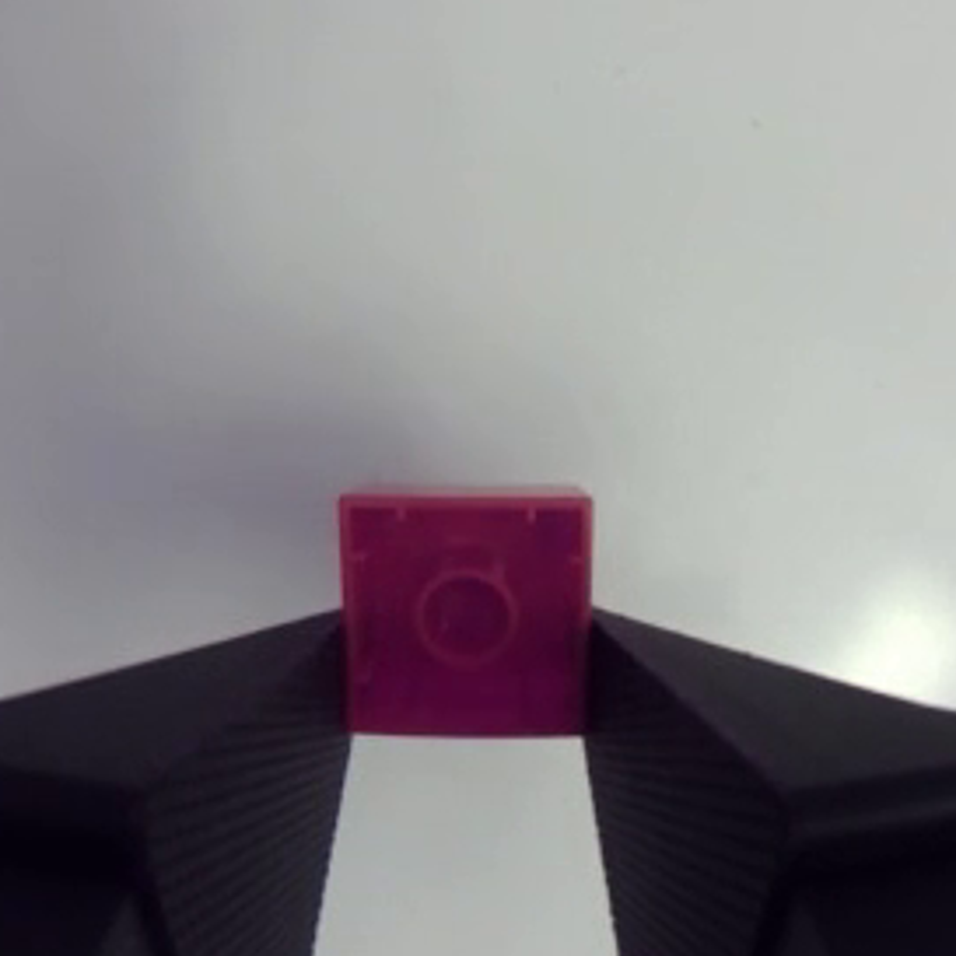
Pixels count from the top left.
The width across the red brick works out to 31 millimetres.
